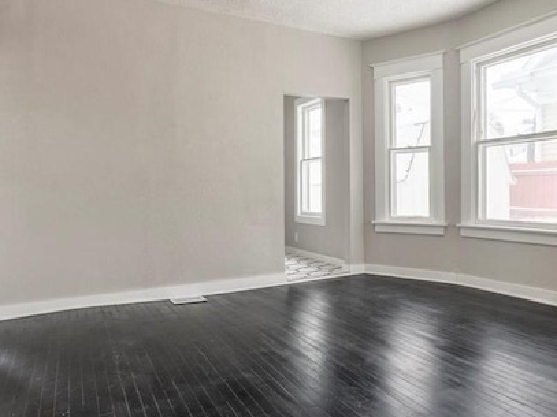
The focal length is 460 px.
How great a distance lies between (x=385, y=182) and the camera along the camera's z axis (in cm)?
559

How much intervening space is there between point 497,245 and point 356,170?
6.50ft

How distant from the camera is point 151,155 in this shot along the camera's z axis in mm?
4719

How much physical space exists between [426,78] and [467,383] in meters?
3.78

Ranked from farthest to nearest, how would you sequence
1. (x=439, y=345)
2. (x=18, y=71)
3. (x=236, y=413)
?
(x=18, y=71)
(x=439, y=345)
(x=236, y=413)

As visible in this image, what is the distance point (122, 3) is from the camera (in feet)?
14.9

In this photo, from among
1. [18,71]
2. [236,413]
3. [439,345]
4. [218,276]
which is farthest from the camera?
[218,276]

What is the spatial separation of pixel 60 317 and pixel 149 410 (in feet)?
7.09

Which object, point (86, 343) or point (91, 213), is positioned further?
point (91, 213)

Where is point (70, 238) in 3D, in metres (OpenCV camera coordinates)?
(-1.88, 0.27, 4.43)

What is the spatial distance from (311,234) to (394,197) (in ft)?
6.39

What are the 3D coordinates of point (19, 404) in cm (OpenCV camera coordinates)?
(-133, 101, 259)

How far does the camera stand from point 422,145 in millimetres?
5272

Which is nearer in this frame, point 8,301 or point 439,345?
point 439,345

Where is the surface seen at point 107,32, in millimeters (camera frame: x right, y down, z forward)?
(-1612, -1691, 4504)

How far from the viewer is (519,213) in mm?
4343

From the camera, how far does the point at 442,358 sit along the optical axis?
114 inches

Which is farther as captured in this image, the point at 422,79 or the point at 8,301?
the point at 422,79

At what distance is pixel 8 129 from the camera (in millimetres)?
4200

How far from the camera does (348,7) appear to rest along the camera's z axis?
184 inches

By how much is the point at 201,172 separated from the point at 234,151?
0.44 metres

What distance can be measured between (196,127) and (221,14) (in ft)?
4.18

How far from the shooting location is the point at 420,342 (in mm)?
3204
